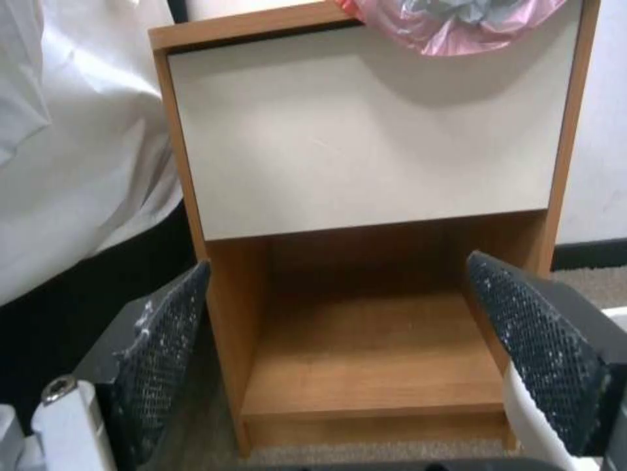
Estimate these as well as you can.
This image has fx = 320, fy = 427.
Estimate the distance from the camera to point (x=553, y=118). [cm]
~30.3 centimetres
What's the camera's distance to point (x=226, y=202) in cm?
~35.2 centimetres
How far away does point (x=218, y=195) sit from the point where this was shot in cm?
~35.0 centimetres
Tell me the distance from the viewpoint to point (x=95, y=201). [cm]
~29.3 centimetres
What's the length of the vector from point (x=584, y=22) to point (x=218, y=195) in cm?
~36.3 centimetres
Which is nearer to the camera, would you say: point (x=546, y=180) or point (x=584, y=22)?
point (x=584, y=22)
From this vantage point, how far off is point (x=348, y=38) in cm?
~28.9 centimetres
